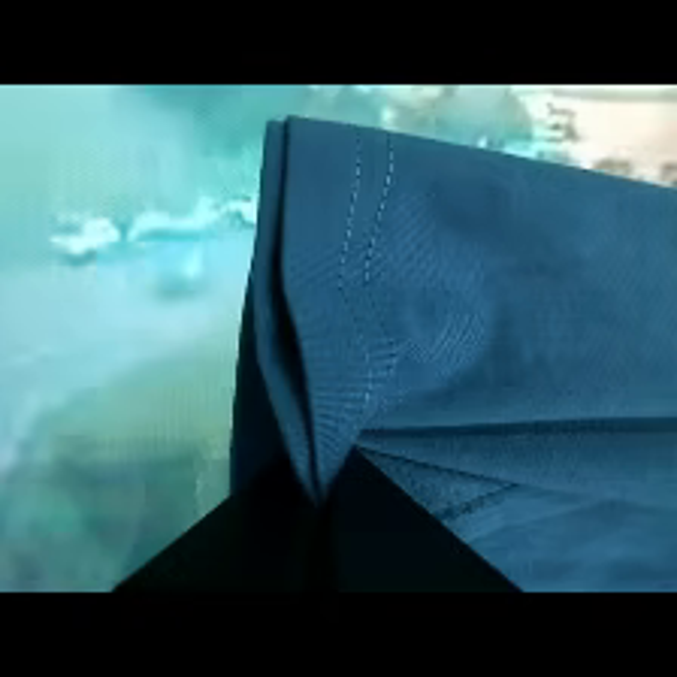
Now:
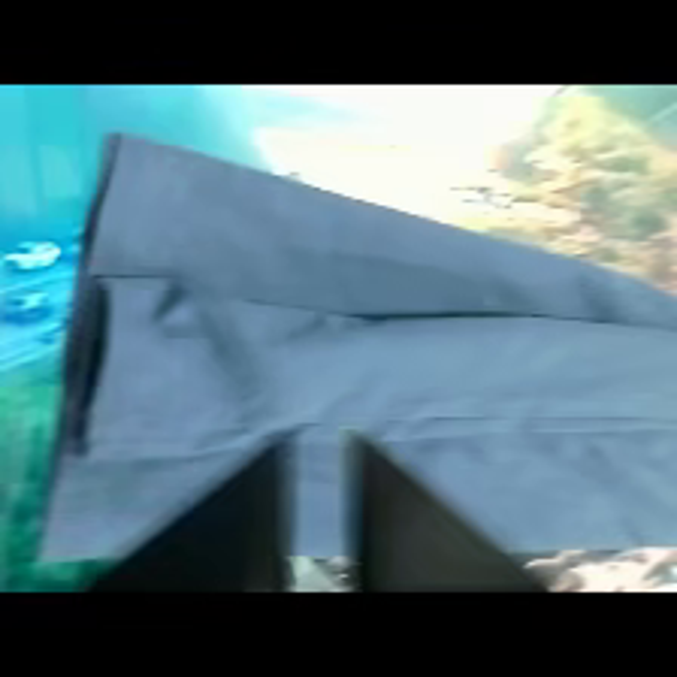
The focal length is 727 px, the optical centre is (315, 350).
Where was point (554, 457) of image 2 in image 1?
out of view
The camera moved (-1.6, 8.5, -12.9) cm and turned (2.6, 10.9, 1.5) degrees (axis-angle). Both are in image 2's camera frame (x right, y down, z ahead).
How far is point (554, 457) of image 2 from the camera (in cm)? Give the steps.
Match in image 1: out of view, so can't triangulate
Estimated depth: about 39.3 cm
